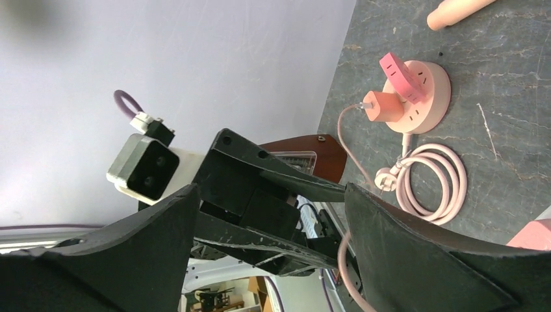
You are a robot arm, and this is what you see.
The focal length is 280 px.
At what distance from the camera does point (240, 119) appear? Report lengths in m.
0.721 metres

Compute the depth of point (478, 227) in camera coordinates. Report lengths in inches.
12.6 inches

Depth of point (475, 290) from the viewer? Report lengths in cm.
5.5 centimetres

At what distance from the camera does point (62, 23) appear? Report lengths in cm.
51.5 centimetres

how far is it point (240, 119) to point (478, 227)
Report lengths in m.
0.543 metres

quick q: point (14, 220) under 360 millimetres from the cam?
no

